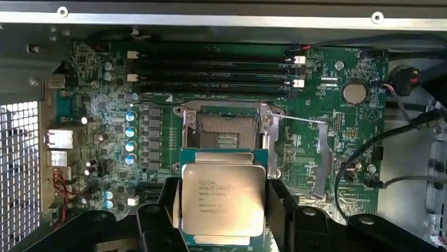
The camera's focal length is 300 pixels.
Input: Of the two, the open socket located at (225, 129) and the cpu located at (220, 201), which one is farther back?
Output: the open socket
Input: Please compute the straight-line distance between the cpu located at (220, 201) and the open socket located at (225, 129).
Output: 14.1 cm
Input: To grasp the coin battery located at (353, 92), what opening width is needed?
Output: 2.3 cm
Input: How far is the green motherboard located at (100, 107) away from the coin battery located at (353, 92)?
Output: 23.6 cm
Input: What depth would a depth sensor at the camera report for the coin battery located at (353, 92)?
Output: 27.1 cm
